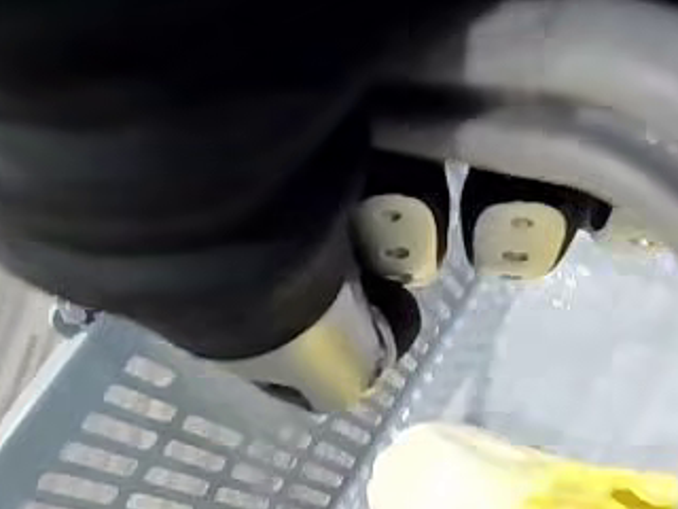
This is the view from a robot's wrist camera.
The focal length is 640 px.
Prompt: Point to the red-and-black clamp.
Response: no red-and-black clamp in view

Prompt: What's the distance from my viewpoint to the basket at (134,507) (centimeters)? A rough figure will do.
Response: 31

